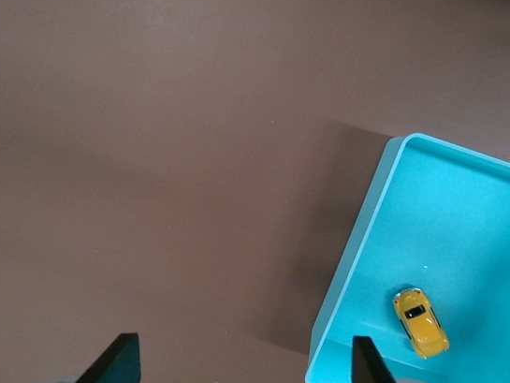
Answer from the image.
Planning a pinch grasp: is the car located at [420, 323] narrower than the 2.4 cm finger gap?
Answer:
no
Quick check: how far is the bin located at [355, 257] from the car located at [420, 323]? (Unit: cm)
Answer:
About 16.6 cm, straight-line.
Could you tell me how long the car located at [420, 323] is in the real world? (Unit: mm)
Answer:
Roughly 102 mm.
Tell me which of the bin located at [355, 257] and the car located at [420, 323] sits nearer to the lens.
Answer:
Looks like the bin.
